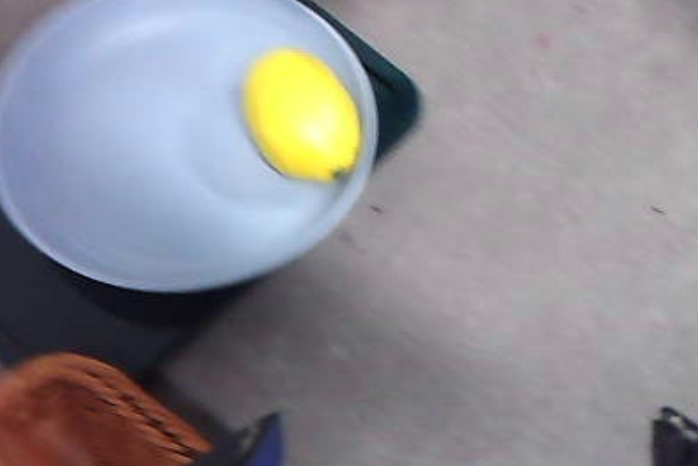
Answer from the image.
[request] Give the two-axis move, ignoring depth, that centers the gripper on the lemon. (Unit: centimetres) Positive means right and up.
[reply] [-8.8, 0.3]
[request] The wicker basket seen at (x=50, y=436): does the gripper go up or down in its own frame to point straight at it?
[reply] down
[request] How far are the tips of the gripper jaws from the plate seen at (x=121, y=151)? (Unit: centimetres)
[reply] 39.3
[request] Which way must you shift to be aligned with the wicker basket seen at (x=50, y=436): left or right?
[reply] left
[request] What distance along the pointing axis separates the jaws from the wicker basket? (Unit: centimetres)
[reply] 20.5
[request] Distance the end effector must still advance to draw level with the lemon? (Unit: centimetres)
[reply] 31.0
